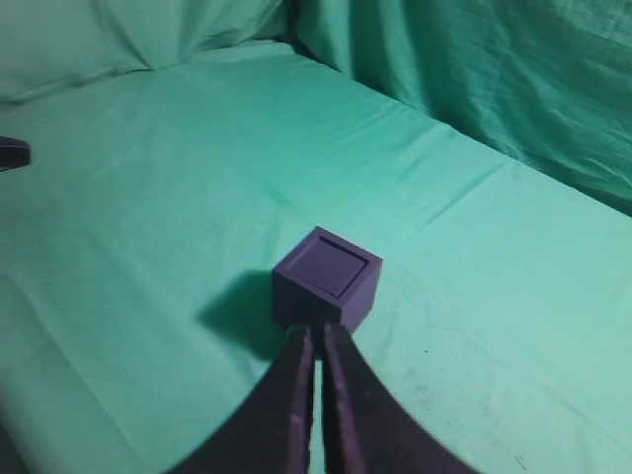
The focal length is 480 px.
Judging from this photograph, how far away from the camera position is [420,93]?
0.901 meters

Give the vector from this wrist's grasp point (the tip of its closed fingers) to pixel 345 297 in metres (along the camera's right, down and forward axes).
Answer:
(0.026, 0.046, 0.323)

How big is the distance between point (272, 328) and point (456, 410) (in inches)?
7.80

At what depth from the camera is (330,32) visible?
0.952 m

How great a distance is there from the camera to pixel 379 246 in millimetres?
619

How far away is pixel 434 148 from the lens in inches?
31.56

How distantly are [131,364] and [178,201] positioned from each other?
9.82 inches

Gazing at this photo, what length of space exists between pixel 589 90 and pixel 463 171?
0.202m

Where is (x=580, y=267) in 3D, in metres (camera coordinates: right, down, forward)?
(0.329, 0.060, 0.614)

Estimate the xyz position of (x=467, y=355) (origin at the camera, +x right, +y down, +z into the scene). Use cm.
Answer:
(15.5, 14.2, 50.5)

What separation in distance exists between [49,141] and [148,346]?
42.9 cm

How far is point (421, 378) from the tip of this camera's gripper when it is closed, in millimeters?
397

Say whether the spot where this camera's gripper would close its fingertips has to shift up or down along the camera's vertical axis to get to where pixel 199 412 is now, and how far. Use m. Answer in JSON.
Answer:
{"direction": "down", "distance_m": 0.149}

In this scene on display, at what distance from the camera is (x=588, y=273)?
607 mm

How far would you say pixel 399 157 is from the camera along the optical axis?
0.778 meters

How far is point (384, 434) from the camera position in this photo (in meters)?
0.072

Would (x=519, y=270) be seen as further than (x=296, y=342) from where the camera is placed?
Yes

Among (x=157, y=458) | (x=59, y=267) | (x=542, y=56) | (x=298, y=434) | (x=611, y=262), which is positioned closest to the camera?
(x=298, y=434)

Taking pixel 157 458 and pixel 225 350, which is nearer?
pixel 157 458

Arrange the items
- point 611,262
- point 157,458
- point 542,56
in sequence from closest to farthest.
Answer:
point 157,458
point 611,262
point 542,56

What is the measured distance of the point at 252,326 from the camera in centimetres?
51.4

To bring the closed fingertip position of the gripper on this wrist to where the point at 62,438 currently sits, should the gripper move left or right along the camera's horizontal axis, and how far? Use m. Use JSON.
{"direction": "left", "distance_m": 0.218}

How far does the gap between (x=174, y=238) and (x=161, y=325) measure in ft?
0.433

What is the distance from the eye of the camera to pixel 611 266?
24.36 inches

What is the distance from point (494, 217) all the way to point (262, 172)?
0.339 metres

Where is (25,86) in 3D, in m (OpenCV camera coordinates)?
(-0.480, -0.218, 0.800)

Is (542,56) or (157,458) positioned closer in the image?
(157,458)
